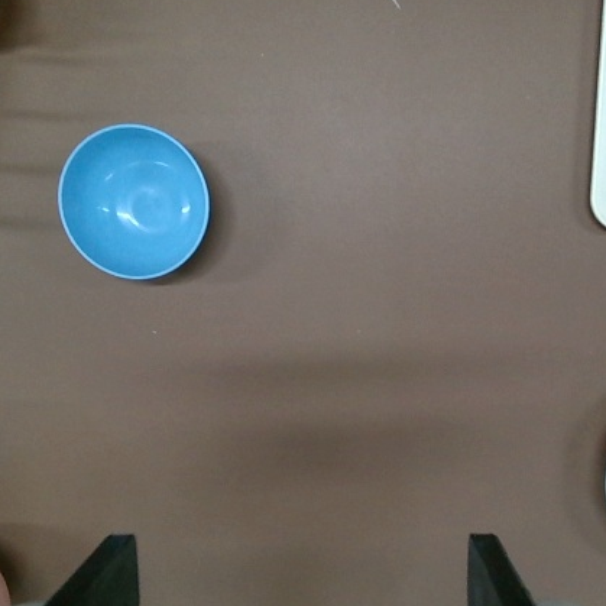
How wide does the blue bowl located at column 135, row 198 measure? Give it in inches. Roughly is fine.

5

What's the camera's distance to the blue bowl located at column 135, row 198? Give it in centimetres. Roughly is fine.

54

